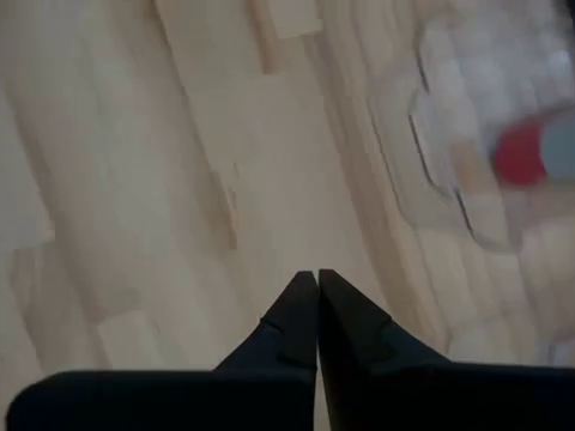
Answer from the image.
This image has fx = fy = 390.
Q1. camera to pixel (468,279) distance pls
(in centimeters) A rough figure will do.
A1. 38 cm.

Q2. How far does pixel (516,315) lie from the point of view of this shot (centimeters)? A rough figure will do.
A2. 39 cm.

Q3. Tell me the distance between the camera and pixel (244,54). (in centimeters) A rough figure will do.
A3. 34 cm.

